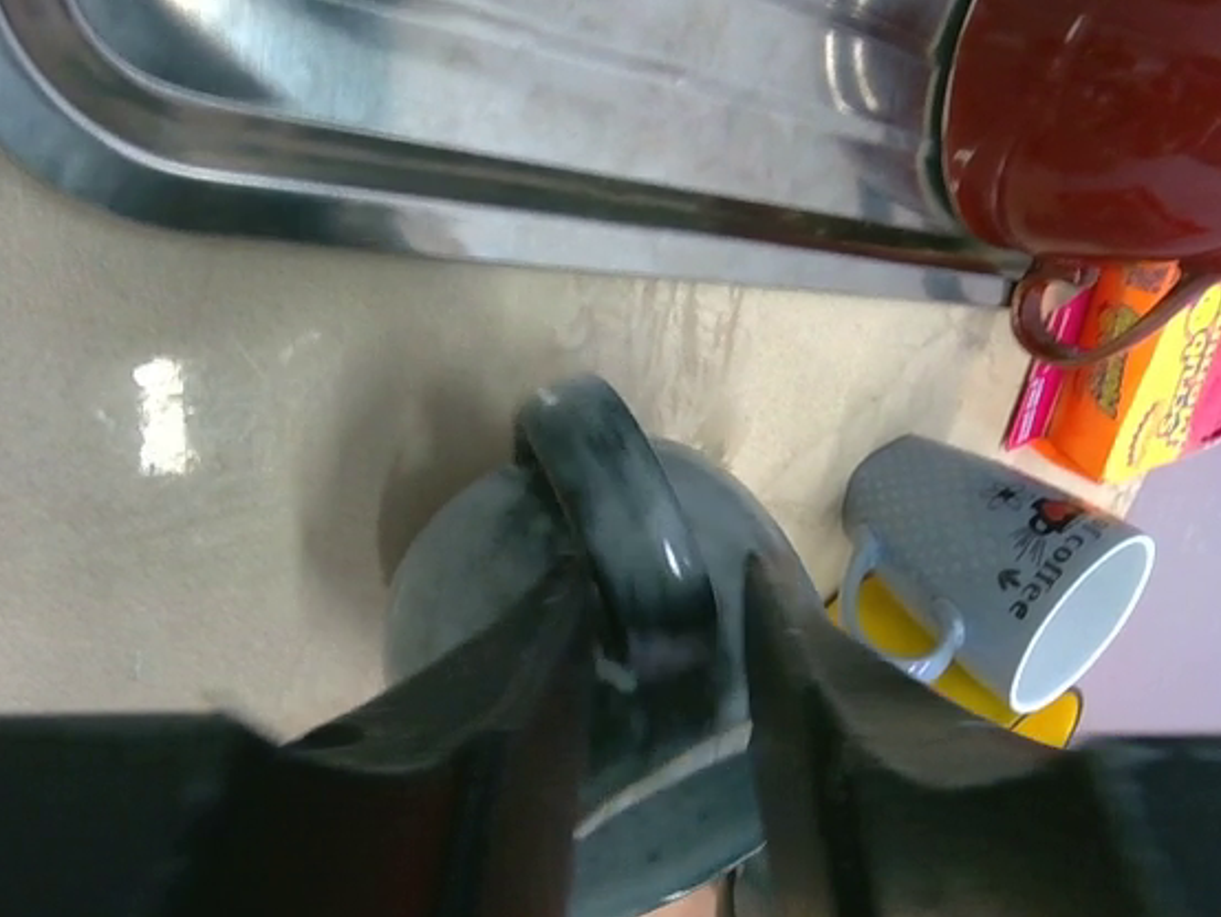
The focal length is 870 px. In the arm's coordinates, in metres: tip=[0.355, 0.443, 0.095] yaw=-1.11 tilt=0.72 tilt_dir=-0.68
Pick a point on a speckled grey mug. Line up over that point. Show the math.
Speckled grey mug: at (1021, 576)
Where the gripper would land: (666, 567)
Offset right in the image ≈ 0.133 m
Offset up in the image ≈ -0.074 m
Image right, in the arm's axes = (cos(yaw), sin(yaw)) = (cos(-1.11), sin(-1.11)) = (0.445, -0.896)
Image up, in the arm's axes = (-sin(yaw), cos(yaw)) = (0.896, 0.445)
Move = offset right · image right + offset up · image up = 0.133 · (0.445, -0.896) + (-0.074) · (0.896, 0.445) = (-0.007, -0.152) m
Goal = tip + move = (0.355, 0.443) + (-0.007, -0.152) = (0.348, 0.291) m
Length of the move = √((-0.007)² + (-0.152)²) = 0.152 m
Already lined up (within 0.02 m)? 0.152 ≥ 0.02, so no
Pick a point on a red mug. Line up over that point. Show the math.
Red mug: at (1153, 87)
Where the gripper would land: (666, 567)
Offset right in the image ≈ 0.162 m
Offset up in the image ≈ 0.057 m
Image right, in the arm's axes = (cos(yaw), sin(yaw)) = (cos(-1.11), sin(-1.11)) = (0.445, -0.896)
Image up, in the arm's axes = (-sin(yaw), cos(yaw)) = (0.896, 0.445)
Move = offset right · image right + offset up · image up = 0.162 · (0.445, -0.896) + 0.057 · (0.896, 0.445) = (0.123, -0.120) m
Goal = tip + move = (0.355, 0.443) + (0.123, -0.120) = (0.478, 0.323) m
Length of the move = √(0.123² + (-0.120)²) = 0.172 m
Already lined up (within 0.02 m)? 0.172 ≥ 0.02, so no
